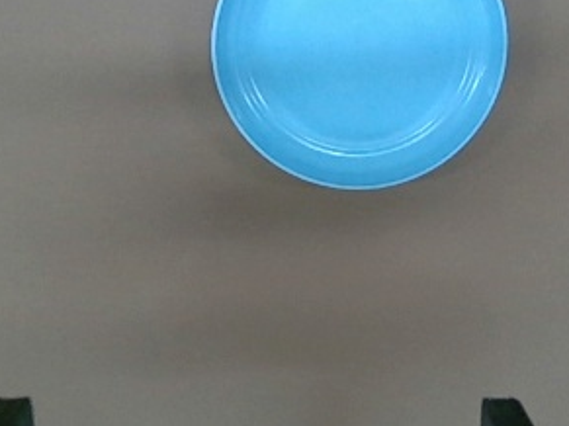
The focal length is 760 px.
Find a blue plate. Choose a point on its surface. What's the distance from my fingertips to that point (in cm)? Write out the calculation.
Where the fingertips would meet: at (259, 414), depth ≈ 16.4 cm
Blue plate: at (360, 42), depth ≈ 52.2 cm
Ahead = object depth - fingertip depth = 52.2 - 16.4 = 35.8 cm
Right of the fingertips ≈ 4.7 cm
Down from the fingertips ≈ -12.1 cm
Distance = √(ahead² + right² + down²) = √(35.8² + 4.7² + (-12.1)²) = 38.1 cm
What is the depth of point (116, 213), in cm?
56.3
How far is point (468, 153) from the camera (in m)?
0.549
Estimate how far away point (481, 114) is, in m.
0.516
